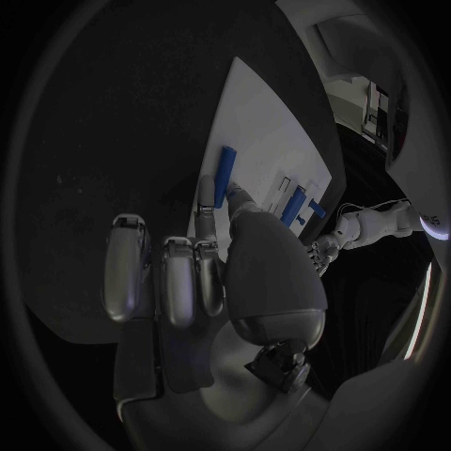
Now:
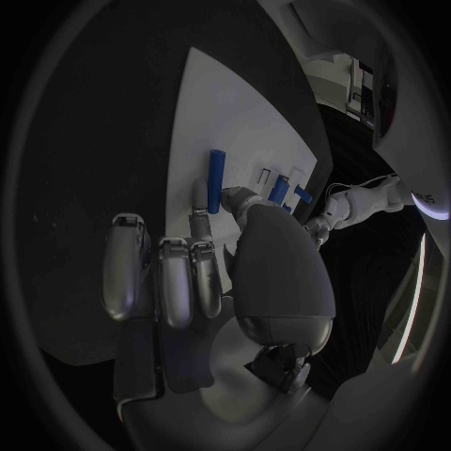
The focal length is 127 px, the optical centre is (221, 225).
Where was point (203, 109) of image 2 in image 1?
[238, 112]
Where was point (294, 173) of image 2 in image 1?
[310, 186]
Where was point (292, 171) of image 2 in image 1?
[309, 184]
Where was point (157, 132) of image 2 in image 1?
[196, 123]
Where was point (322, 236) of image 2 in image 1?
[332, 254]
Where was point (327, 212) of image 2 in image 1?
[338, 231]
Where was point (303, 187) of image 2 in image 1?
[317, 201]
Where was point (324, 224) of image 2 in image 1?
[334, 242]
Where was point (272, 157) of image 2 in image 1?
[292, 167]
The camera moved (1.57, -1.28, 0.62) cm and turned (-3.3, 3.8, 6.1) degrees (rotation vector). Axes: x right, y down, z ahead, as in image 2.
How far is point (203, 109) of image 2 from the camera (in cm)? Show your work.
Match in image 1: (238, 112)
Lens distortion: too large to triangulate
Estimated depth ≈ 9.2 cm
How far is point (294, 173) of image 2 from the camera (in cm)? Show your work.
Match in image 1: (310, 186)
Lens distortion: too large to triangulate
Estimated depth ≈ 23.0 cm
